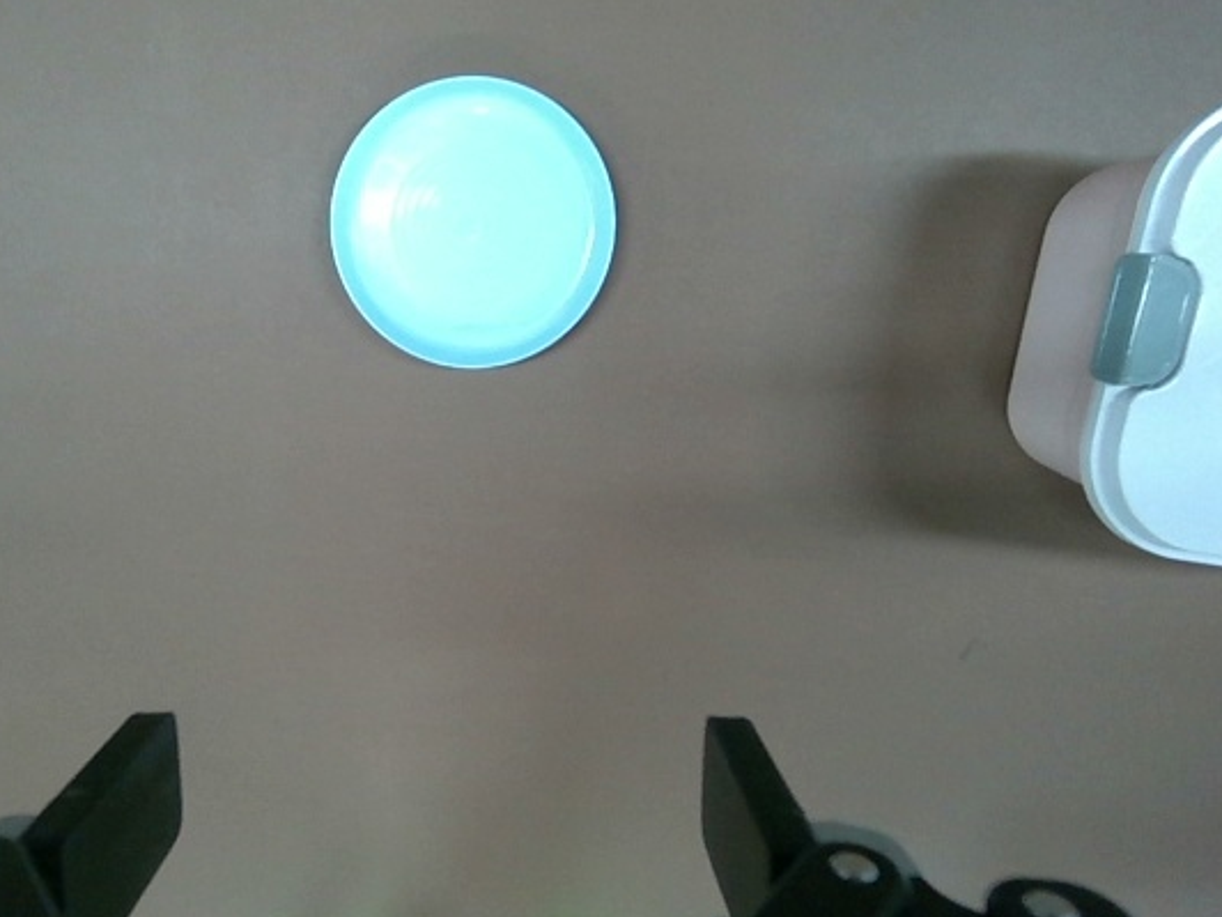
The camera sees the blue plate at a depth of fifty-nine centimetres.
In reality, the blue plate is nineteen centimetres wide.
